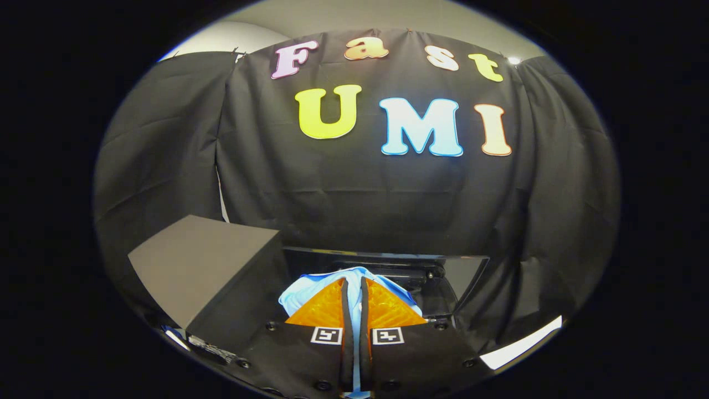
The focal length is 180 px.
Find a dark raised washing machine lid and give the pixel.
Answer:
(387, 258)

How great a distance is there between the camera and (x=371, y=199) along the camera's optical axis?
79.3cm

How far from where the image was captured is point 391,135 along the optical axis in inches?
26.99

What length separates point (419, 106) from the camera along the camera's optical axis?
0.626 m

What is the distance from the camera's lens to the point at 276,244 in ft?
1.042

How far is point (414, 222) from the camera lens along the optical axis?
2.578ft

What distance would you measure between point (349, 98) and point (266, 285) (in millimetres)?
831

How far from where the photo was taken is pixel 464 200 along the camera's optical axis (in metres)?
0.708

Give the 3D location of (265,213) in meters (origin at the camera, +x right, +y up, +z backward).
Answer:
(-0.502, -0.040, -0.877)

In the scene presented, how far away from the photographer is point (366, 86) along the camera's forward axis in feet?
2.101

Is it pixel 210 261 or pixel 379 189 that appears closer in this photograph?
pixel 210 261

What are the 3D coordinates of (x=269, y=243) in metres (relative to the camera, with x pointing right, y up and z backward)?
(-0.163, -0.076, -0.295)

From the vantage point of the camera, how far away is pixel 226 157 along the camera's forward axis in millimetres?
735

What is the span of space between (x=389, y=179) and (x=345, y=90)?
1.694 ft

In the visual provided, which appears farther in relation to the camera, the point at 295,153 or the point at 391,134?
the point at 295,153

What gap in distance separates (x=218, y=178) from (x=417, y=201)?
1029 mm

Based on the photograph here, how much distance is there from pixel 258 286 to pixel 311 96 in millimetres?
883

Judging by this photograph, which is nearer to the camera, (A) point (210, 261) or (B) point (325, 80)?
(A) point (210, 261)
